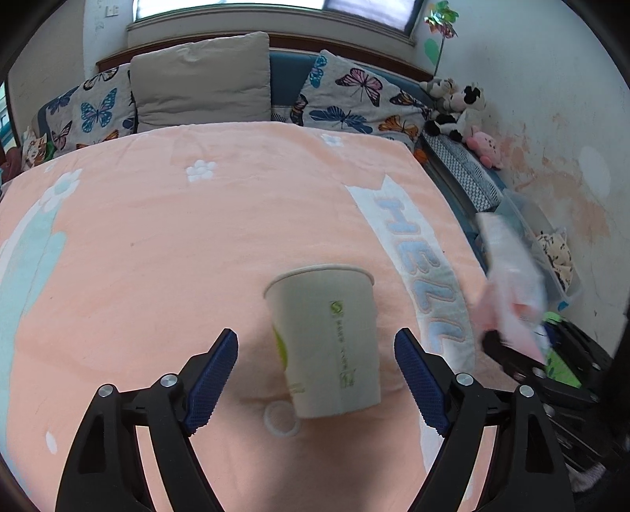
Operator: Find which of pixel column 241, row 107 and pixel column 186, row 156 lies farther from the camera.
Robot: pixel column 241, row 107
Operator: Can you tell how far pixel column 345, row 241 is from the camera? [cm]
Robot: 24.1 cm
Operator: Estimate the extra distance from the camera to pixel column 325, row 103 compared with pixel column 127, row 334. [cm]
Robot: 68.4 cm
Operator: Of pixel column 282, row 71 and pixel column 155, row 367, which sits deeper in the scene?
Robot: pixel column 282, row 71
